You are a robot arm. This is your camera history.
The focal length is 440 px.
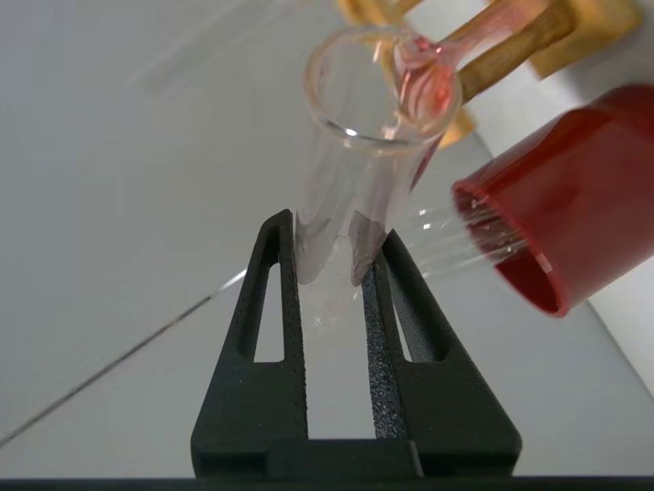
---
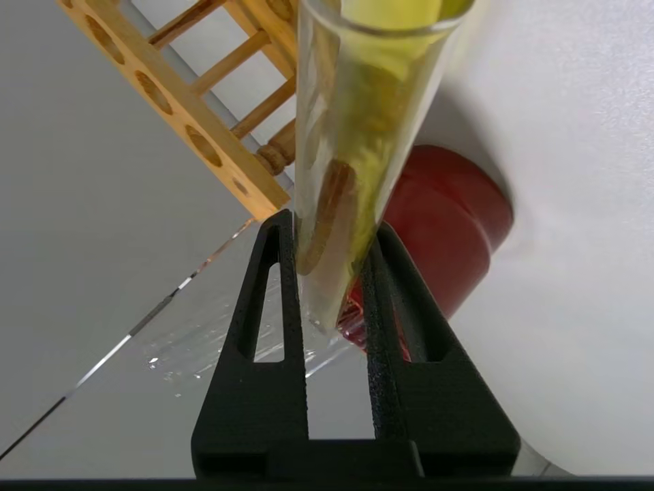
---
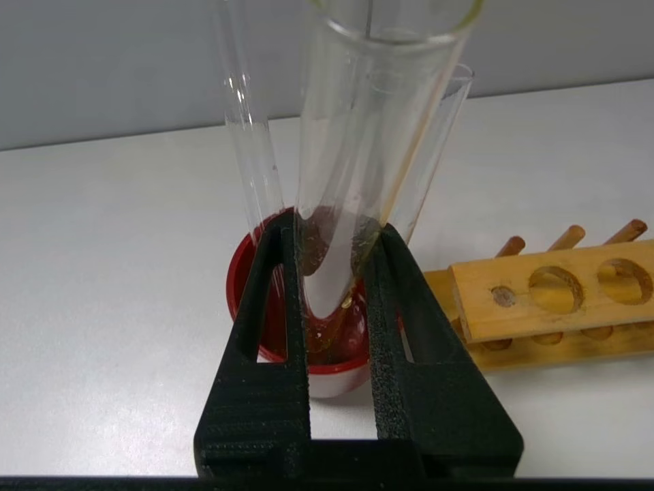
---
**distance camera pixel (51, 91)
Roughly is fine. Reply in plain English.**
Depth: 311 millimetres.

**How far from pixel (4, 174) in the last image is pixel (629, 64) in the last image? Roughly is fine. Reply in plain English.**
Best guess: 512 millimetres.

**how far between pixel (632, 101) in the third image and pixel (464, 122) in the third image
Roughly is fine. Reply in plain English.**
Around 135 millimetres, point to point.

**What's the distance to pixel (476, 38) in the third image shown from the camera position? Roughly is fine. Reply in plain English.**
Roughly 325 millimetres from the viewpoint.

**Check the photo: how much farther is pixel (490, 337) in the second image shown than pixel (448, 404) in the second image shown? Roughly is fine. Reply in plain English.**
Just about 275 millimetres.

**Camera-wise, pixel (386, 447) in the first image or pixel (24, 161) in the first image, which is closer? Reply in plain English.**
Pixel (386, 447) in the first image is in front.

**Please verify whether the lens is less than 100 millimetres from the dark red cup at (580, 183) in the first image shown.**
no

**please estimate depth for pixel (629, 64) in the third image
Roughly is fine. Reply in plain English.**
It's roughly 367 millimetres from the lens.

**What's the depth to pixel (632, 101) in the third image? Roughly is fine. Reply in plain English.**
It's about 368 millimetres away.

